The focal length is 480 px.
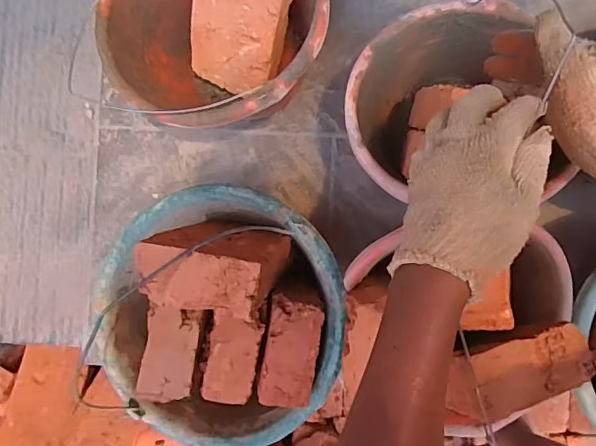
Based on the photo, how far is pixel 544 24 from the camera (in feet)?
1.17

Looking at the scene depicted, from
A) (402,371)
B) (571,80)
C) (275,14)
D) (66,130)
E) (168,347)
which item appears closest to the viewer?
(402,371)

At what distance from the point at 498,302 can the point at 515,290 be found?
0.581ft

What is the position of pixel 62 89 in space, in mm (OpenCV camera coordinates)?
(-357, -209, 795)

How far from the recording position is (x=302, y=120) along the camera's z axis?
65.8 centimetres

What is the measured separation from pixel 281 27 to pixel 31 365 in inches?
27.20

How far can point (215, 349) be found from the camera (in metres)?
0.47

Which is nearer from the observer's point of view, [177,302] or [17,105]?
[177,302]

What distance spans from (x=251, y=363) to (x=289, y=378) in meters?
0.04

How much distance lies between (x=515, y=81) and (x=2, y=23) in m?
0.77

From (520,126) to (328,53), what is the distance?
39.1 cm

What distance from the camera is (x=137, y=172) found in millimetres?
698

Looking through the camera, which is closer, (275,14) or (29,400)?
(275,14)

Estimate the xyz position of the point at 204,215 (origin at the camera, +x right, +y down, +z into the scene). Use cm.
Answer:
(-10.3, -0.9, 56.8)

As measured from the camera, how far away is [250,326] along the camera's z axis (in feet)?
1.55

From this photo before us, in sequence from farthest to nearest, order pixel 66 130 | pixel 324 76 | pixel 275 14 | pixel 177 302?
pixel 66 130, pixel 324 76, pixel 275 14, pixel 177 302

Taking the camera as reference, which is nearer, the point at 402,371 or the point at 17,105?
the point at 402,371

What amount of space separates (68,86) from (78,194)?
167mm

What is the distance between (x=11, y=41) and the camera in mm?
798

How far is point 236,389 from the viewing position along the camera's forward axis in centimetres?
47.8

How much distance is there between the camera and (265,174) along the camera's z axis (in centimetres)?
67.2

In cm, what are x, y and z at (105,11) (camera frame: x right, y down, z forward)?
(-19.9, -22.5, 53.3)

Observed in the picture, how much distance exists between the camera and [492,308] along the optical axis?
37.9 centimetres
